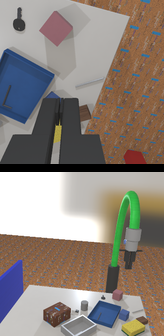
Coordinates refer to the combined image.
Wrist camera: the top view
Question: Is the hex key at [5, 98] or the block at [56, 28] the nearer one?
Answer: block

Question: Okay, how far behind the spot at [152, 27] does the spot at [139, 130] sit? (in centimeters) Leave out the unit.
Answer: 52.0

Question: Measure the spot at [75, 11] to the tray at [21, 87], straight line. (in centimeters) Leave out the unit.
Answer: 22.1

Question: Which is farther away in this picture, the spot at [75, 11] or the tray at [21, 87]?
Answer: tray at [21, 87]

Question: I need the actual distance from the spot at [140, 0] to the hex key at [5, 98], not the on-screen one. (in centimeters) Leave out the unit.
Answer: 115.2

